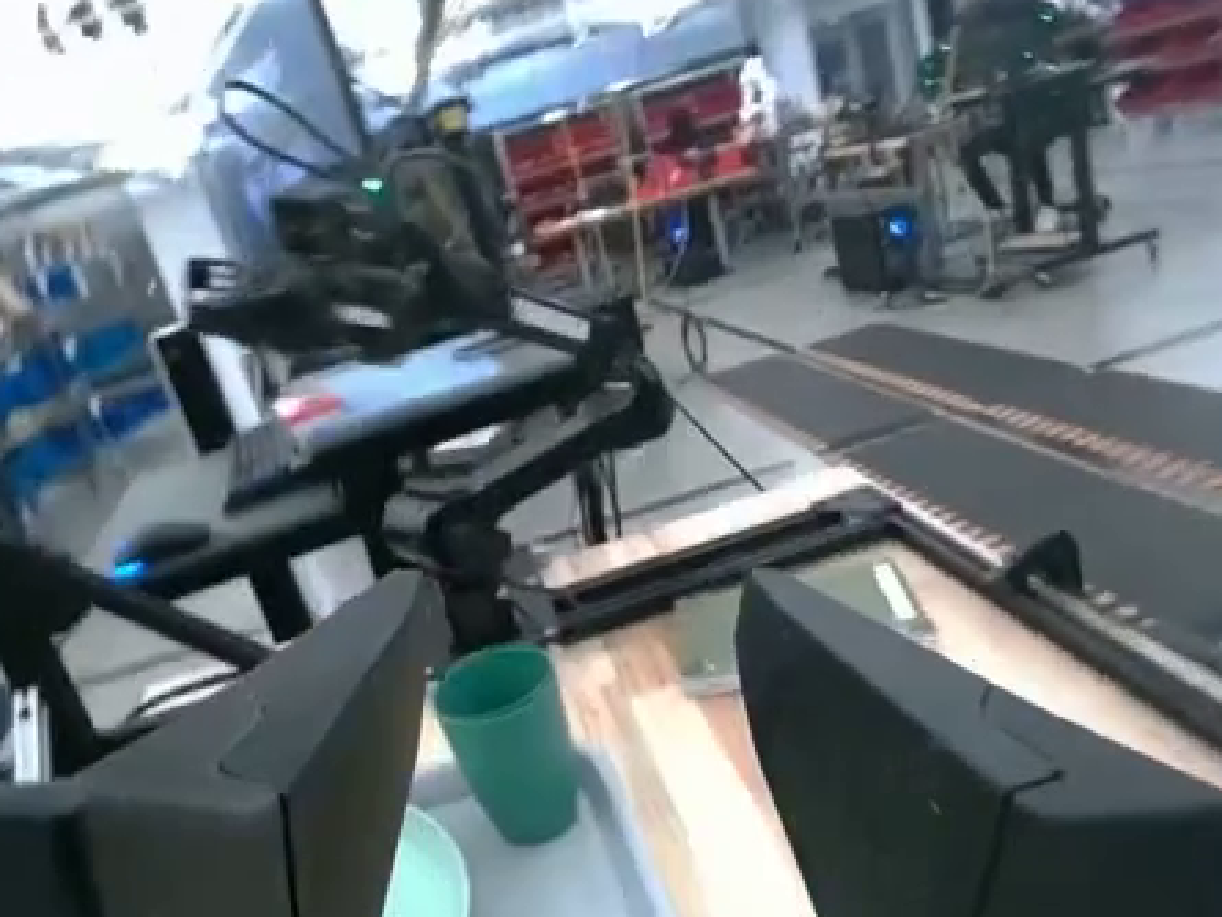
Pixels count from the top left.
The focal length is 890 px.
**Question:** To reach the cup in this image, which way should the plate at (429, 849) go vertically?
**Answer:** up

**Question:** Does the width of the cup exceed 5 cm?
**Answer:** yes

